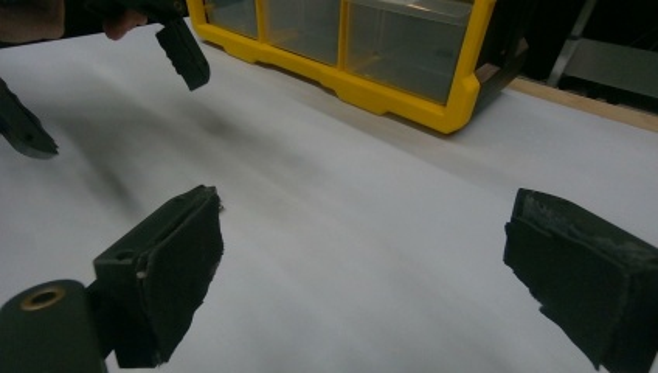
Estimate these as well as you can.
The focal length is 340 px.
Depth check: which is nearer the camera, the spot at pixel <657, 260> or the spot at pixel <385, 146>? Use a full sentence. Of the two, the spot at pixel <657, 260> and the spot at pixel <385, 146>, the one nearest the camera is the spot at pixel <657, 260>.
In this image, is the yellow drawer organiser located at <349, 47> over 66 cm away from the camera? No.
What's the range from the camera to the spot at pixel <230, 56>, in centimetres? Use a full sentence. The photo places the spot at pixel <230, 56> at a depth of 43.5 cm.
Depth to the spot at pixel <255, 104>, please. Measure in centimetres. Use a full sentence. The estimated depth of the spot at pixel <255, 104> from the camera is 33.6 cm.
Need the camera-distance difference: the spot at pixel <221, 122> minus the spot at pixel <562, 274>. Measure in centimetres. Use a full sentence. The depth gap between the spot at pixel <562, 274> and the farther spot at pixel <221, 122> is 23.6 cm.
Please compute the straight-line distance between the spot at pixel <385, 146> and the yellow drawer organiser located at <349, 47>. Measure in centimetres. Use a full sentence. The spot at pixel <385, 146> and the yellow drawer organiser located at <349, 47> are 11.0 cm apart.
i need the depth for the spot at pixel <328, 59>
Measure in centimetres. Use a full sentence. The spot at pixel <328, 59> appears at a camera distance of 34.9 cm.
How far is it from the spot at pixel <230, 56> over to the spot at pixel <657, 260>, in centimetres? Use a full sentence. Measured in 3D, the distance from the spot at pixel <230, 56> to the spot at pixel <657, 260> is 45.5 cm.
